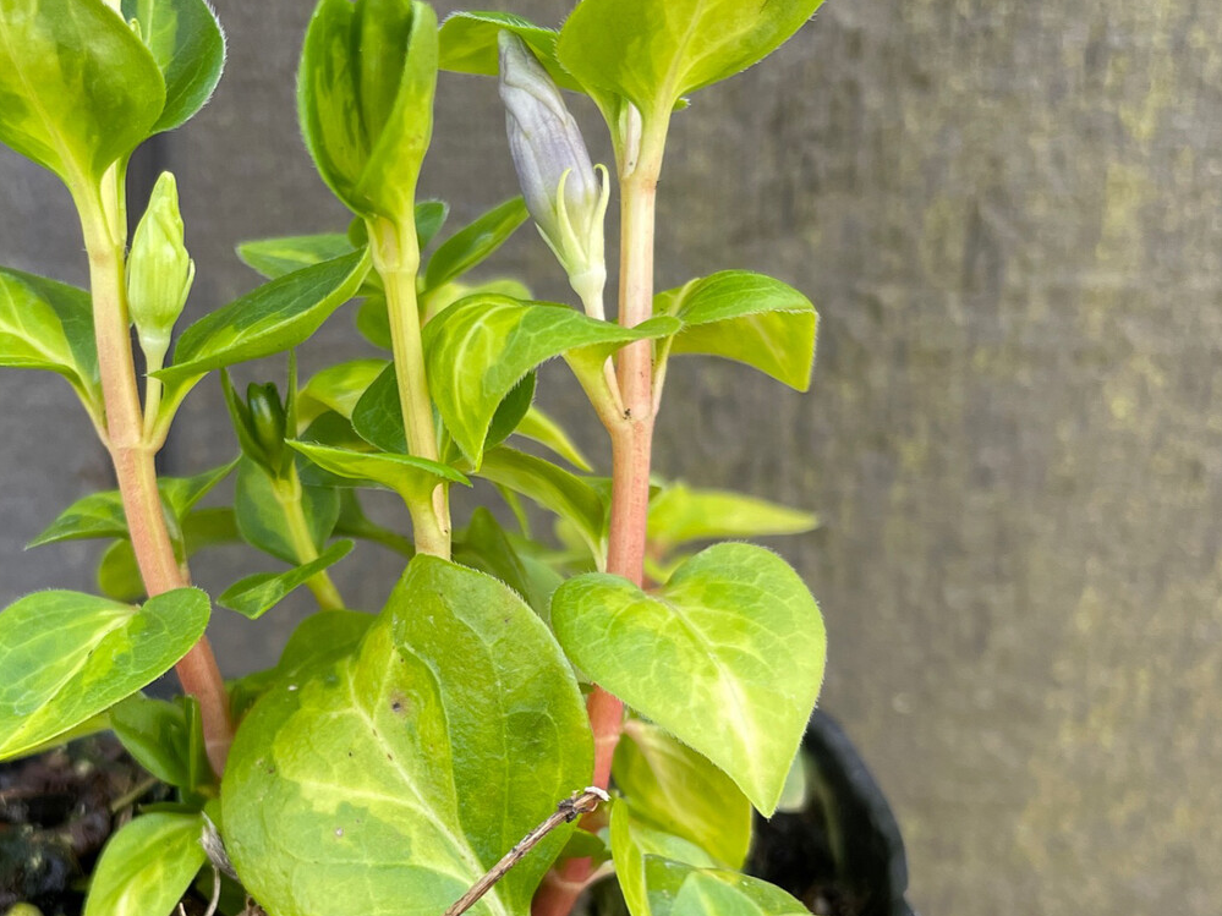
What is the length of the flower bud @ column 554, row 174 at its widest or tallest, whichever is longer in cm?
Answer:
Approx. 2.3 centimetres
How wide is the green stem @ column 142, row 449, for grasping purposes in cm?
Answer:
Approx. 0.4 centimetres
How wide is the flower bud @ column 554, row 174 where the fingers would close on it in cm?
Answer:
Approx. 0.6 centimetres
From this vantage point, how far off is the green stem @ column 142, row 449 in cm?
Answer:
Approx. 15.7 centimetres
